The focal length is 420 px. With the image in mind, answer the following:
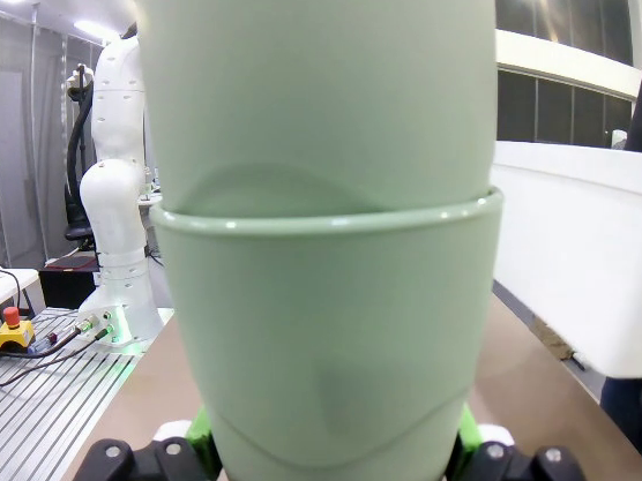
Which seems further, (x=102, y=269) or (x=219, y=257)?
(x=102, y=269)

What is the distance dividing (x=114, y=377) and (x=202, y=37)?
82.1 centimetres

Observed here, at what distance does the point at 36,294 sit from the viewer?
7.327 feet

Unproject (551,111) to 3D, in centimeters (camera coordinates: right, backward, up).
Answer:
(339.3, -523.4, 194.5)

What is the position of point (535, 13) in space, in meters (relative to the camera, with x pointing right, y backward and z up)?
(3.030, -4.663, 3.252)

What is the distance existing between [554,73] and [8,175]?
269.84 inches

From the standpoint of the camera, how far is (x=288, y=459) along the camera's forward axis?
7.9 cm

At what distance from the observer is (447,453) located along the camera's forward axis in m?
0.091

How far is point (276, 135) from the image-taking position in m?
0.060

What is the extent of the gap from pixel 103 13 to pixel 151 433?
5.049 m

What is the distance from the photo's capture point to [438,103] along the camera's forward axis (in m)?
0.061

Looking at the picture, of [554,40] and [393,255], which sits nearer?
[393,255]

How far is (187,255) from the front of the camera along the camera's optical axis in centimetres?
7.0

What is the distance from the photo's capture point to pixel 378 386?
0.071 m

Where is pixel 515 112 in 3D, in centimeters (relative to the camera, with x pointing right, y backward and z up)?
(279.1, -529.3, 186.7)

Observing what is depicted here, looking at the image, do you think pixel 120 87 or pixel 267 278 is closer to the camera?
pixel 267 278

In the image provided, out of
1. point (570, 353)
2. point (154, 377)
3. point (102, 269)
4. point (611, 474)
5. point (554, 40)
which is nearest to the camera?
point (611, 474)

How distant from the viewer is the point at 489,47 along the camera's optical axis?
0.066 meters

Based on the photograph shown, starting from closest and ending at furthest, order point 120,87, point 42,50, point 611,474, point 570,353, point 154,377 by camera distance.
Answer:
point 611,474, point 154,377, point 120,87, point 570,353, point 42,50

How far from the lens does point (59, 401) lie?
0.612 meters

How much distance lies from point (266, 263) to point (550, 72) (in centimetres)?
638.3

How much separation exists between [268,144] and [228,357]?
4.0 cm

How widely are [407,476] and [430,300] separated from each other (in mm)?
47
